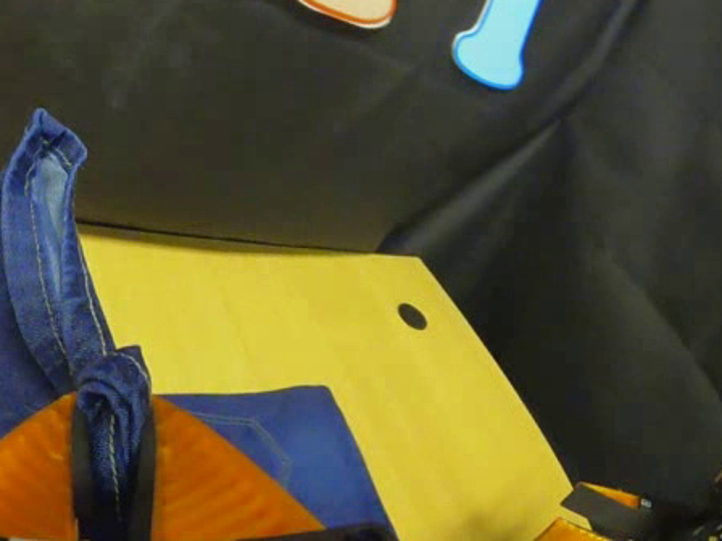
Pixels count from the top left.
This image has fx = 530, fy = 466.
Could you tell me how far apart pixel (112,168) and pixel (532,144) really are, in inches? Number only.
25.8
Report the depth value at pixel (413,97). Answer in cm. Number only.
58.0
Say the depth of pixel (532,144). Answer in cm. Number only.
80.5
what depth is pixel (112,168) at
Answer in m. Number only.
0.430
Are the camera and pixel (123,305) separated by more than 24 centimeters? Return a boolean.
True
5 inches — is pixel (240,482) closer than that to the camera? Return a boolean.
True
